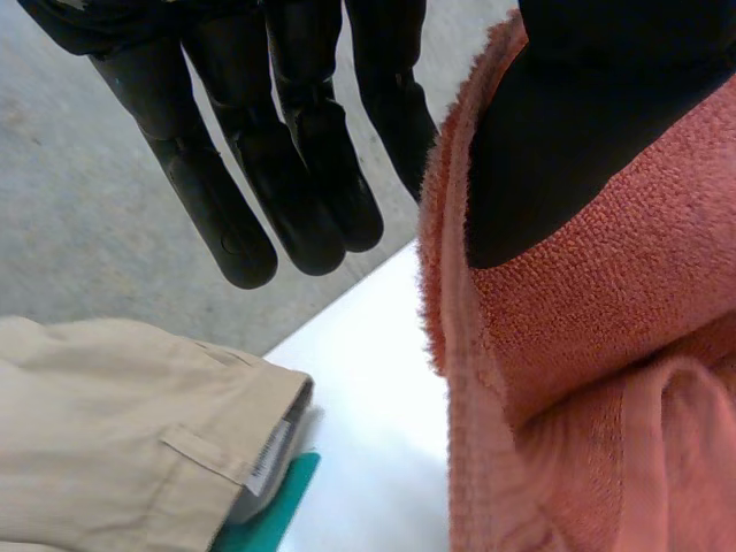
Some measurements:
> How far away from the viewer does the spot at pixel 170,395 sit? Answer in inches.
It's about 11.9 inches away.
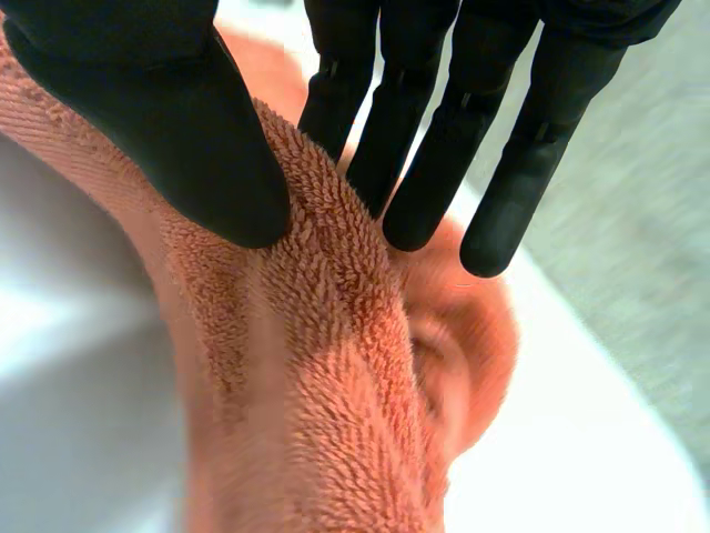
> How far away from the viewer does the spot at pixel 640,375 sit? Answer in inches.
It's about 25.5 inches away.
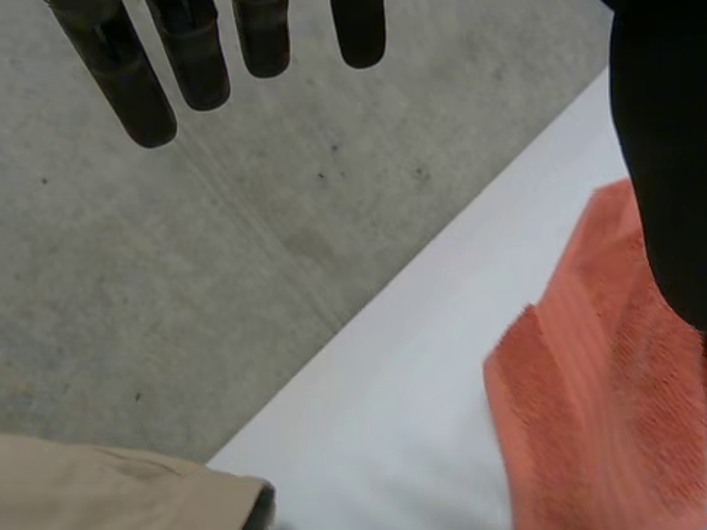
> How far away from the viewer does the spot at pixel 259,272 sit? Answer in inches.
It's about 25.2 inches away.
